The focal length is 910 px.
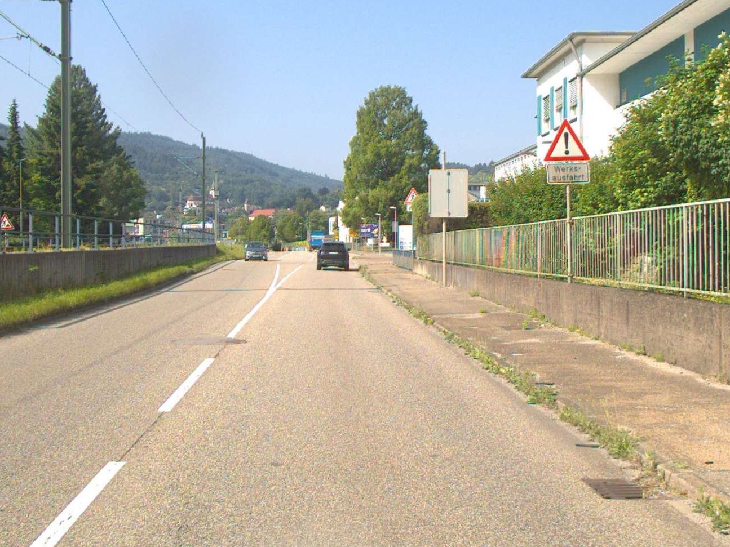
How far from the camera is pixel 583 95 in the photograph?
32.3 metres

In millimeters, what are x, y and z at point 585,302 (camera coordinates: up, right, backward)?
(-454, 3587, -14946)

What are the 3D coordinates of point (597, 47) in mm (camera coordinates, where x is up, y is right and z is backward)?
(7643, 8231, -32191)

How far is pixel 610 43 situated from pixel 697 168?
20.6 m

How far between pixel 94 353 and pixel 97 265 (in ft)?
53.3

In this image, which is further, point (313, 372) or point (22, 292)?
point (22, 292)

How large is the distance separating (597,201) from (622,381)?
8.10 m

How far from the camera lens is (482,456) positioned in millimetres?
6848

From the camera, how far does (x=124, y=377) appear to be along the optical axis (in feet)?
34.8

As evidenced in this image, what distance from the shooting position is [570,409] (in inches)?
332

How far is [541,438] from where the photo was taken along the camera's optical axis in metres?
7.60

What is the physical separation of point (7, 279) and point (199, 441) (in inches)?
558

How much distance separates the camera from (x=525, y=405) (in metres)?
9.12

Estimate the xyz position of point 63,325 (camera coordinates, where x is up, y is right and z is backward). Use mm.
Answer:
(-944, -5760, -17281)

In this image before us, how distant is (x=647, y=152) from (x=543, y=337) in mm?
3205

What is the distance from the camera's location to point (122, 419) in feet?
26.4

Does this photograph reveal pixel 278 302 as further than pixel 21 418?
Yes

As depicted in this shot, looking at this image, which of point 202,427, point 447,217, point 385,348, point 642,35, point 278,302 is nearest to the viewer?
point 202,427

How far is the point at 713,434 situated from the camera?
723cm

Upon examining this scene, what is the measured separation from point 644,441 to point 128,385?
5.67 metres

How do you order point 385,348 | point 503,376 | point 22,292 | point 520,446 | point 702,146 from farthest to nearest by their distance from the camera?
1. point 22,292
2. point 385,348
3. point 702,146
4. point 503,376
5. point 520,446

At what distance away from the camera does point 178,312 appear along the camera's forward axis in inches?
815

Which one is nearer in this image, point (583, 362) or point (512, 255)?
point (583, 362)
